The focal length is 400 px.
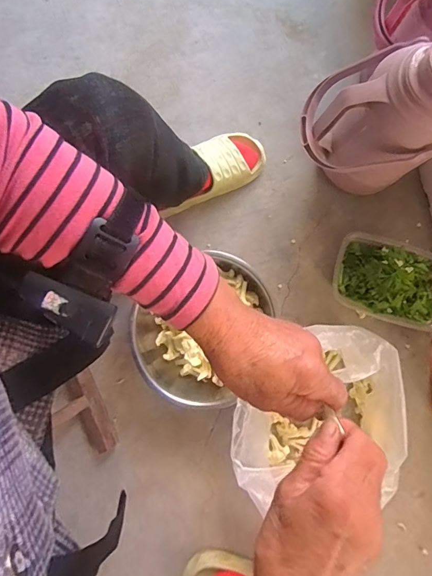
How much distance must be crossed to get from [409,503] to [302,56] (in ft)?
2.827

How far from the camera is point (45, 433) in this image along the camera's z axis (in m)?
0.364

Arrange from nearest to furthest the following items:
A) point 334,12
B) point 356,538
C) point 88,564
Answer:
point 356,538 < point 88,564 < point 334,12

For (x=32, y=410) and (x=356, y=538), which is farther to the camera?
(x=32, y=410)

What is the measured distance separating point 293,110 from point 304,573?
715 mm

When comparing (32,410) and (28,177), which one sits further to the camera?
(32,410)

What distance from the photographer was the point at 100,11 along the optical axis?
0.758m

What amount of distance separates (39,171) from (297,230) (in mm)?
592

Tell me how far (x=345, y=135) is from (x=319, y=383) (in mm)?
477

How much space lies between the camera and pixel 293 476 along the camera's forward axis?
33.3cm

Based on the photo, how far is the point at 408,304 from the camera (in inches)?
29.09

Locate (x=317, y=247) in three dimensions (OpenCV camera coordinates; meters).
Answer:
(0.199, -0.088, 0.779)

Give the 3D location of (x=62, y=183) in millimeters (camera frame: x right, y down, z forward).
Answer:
(-104, -73, 266)

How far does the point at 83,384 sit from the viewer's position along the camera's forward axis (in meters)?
0.749

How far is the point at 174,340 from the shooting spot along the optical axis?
2.364ft

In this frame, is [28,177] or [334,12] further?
[334,12]

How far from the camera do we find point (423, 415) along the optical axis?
2.529 feet

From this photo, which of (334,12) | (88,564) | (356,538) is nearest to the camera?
(356,538)

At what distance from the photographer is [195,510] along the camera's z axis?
775 millimetres

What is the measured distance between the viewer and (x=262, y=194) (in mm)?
787

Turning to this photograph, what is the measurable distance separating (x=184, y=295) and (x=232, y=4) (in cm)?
78.6

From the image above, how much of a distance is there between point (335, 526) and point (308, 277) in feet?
1.701

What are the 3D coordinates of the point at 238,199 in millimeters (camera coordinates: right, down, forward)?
(48, -188, 795)
